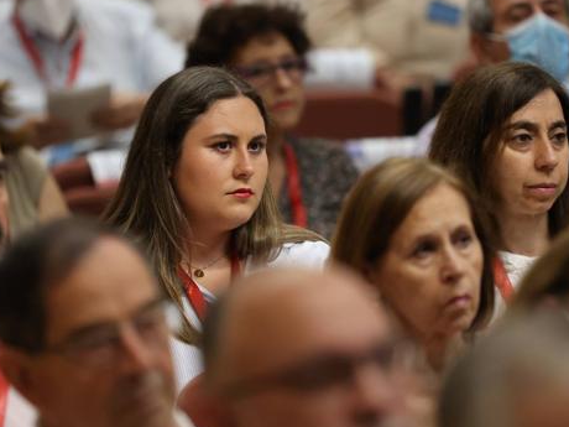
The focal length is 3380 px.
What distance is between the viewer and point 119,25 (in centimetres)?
1144

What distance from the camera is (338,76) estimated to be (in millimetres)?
11226

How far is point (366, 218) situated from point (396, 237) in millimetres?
67

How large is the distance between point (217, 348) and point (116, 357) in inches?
12.3

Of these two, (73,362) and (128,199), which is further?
(128,199)

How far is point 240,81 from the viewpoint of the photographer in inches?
274

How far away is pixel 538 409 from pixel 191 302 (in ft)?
11.0

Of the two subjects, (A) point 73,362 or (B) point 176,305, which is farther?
(B) point 176,305

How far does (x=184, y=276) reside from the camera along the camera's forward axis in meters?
6.65

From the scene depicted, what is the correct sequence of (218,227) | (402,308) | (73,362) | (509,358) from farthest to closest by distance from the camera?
1. (218,227)
2. (402,308)
3. (73,362)
4. (509,358)

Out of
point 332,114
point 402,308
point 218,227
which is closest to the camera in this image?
point 402,308

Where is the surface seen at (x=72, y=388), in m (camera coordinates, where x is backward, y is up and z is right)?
(-4.12, -0.21, -0.26)

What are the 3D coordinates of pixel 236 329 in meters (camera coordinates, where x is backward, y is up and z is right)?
(-3.68, -0.13, -0.05)

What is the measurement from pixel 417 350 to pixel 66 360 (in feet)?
4.86

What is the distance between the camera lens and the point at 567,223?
710cm

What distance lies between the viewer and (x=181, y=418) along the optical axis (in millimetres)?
4528

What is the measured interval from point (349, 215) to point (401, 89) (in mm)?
5379

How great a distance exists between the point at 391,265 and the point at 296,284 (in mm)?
1966

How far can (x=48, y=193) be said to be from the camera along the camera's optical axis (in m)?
8.81

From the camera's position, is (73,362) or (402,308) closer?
(73,362)

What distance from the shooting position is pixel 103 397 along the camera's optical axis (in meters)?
4.05

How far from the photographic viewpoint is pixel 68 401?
414 cm

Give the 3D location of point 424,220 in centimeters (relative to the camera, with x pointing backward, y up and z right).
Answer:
(-564, -1, 23)
